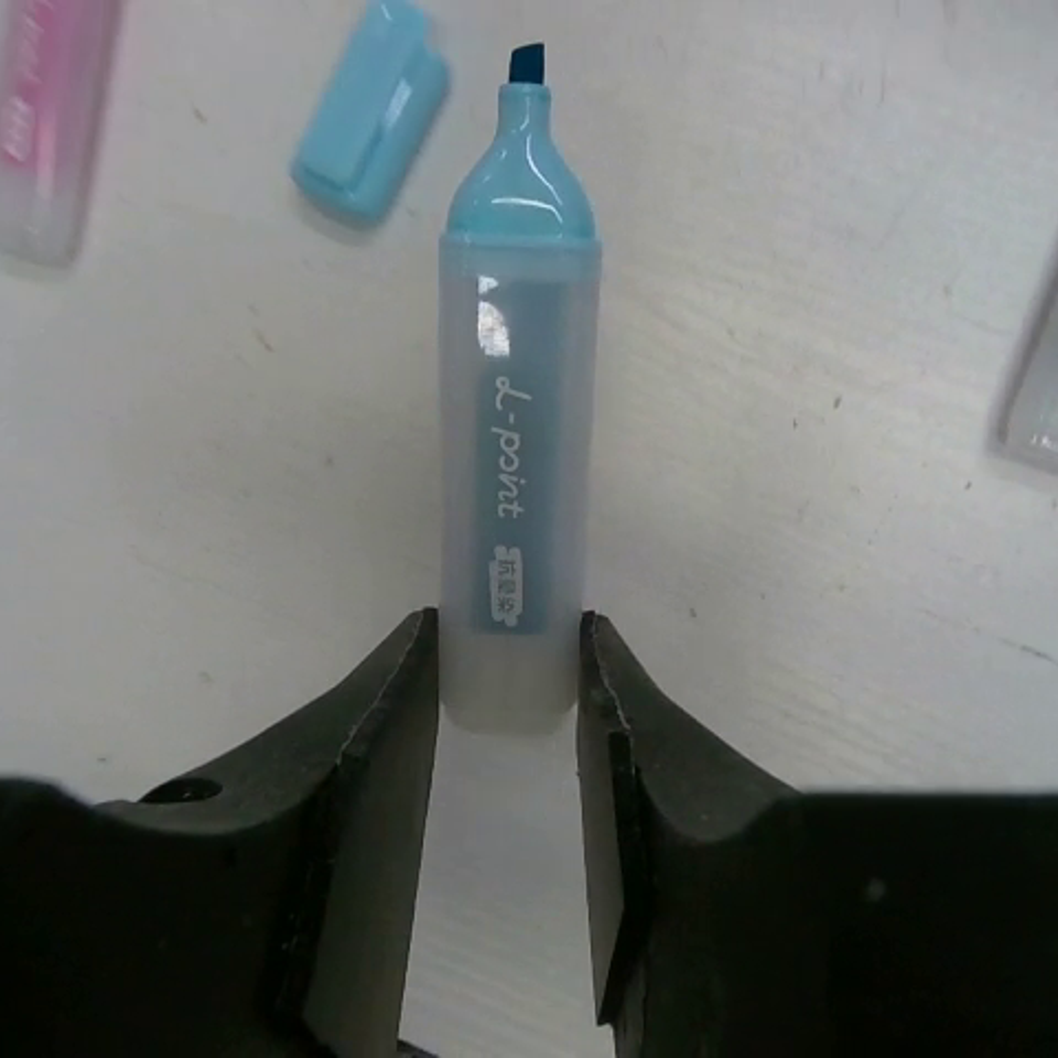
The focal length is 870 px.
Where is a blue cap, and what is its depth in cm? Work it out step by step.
Pixel: (382, 98)
Edges: (329, 85), (424, 132)
Size in pixels = √((424 - 329)² + (132 - 85)²) = 106 px
Physical size ≈ 2.2 cm
Depth = focal length × physical size / size in pixels = 870 × 2.2 / 106 = 18.1 cm
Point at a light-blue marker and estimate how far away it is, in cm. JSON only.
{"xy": [519, 247], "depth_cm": 11.7}
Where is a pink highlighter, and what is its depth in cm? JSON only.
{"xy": [54, 65], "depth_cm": 19.9}
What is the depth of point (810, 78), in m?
0.19
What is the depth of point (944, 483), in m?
0.20
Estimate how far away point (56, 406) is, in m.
0.22
